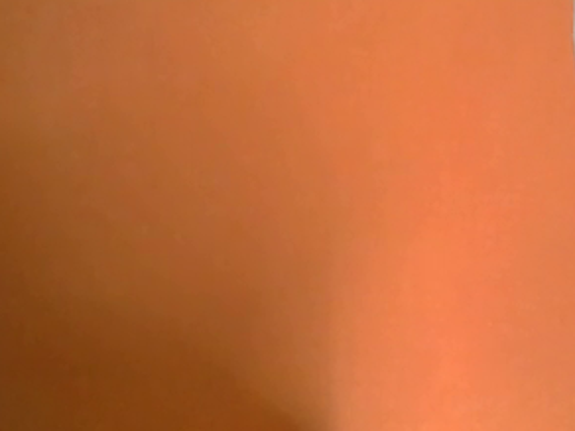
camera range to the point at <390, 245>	10 centimeters
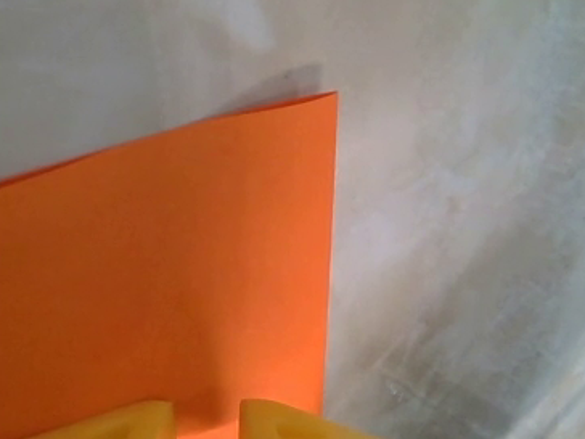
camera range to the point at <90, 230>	7 centimeters
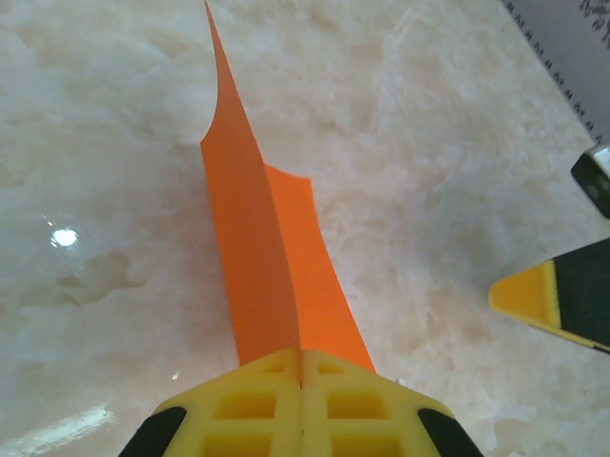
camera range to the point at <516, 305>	19 centimeters
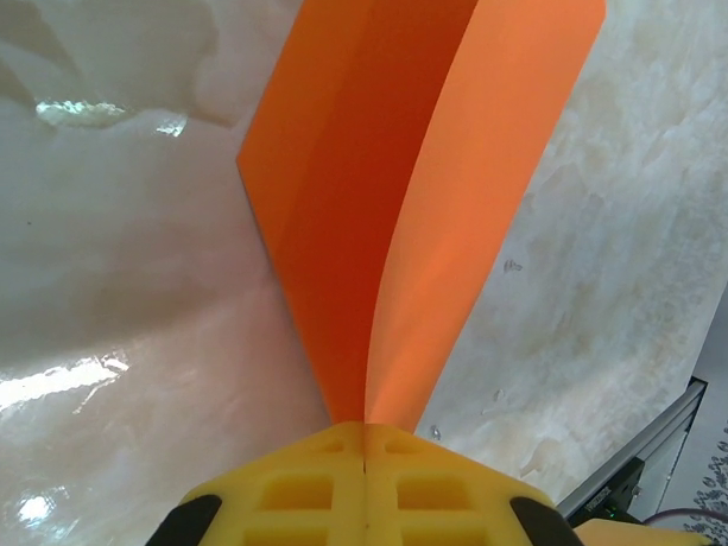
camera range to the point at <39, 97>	8 centimeters
